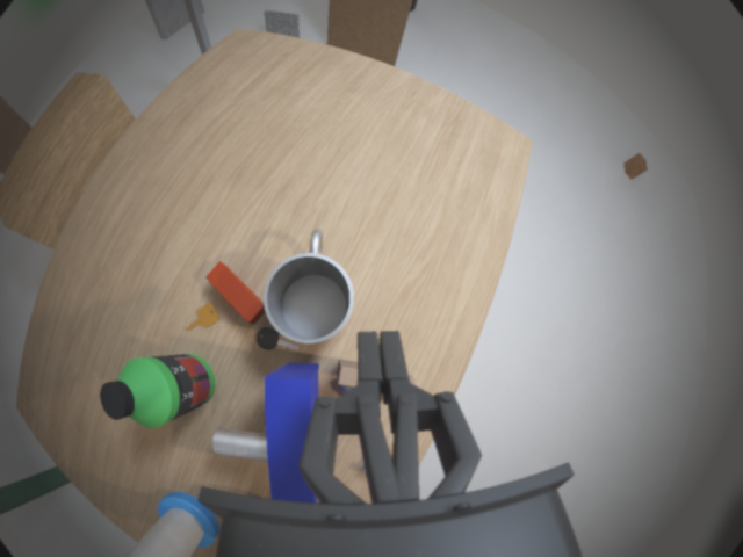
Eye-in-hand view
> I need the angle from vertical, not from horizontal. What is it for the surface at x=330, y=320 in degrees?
90
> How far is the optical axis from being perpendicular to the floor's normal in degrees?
76
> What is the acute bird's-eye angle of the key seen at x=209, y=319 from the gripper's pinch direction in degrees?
32
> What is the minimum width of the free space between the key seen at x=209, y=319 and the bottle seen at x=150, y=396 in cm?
3
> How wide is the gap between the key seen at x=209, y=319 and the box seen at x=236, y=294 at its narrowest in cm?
2
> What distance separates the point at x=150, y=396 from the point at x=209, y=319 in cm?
14
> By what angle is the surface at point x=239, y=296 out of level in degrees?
0
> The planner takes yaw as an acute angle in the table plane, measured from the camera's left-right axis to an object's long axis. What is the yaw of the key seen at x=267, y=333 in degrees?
16
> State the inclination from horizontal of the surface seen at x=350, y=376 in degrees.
0
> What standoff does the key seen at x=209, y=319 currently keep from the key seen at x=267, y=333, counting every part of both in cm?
5
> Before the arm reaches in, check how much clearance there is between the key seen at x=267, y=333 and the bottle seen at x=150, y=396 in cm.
7
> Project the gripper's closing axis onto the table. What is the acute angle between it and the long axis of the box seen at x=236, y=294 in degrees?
41
